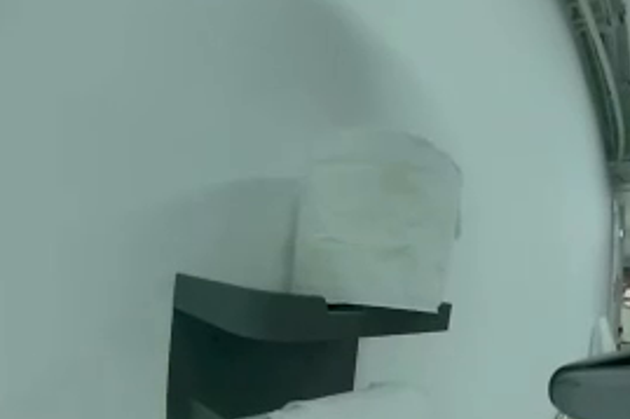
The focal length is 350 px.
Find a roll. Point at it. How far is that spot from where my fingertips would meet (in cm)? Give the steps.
Where the fingertips would meet: pixel (370, 410), depth ≈ 11.0 cm
Roll: pixel (378, 221), depth ≈ 18.8 cm
Forward = object depth - fingertip depth = 18.8 - 11.0 = 7.8 cm
Right of the fingertips ≈ 0.9 cm
Down from the fingertips ≈ -6.8 cm
Straight-line distance = sqrt(forward^2 + right^2 + down^2) = sqrt(7.8^2 + 0.9^2 + (-6.8)^2) = 10.4 cm
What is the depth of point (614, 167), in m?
3.217
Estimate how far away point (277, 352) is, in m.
0.249
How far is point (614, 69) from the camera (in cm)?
192.6
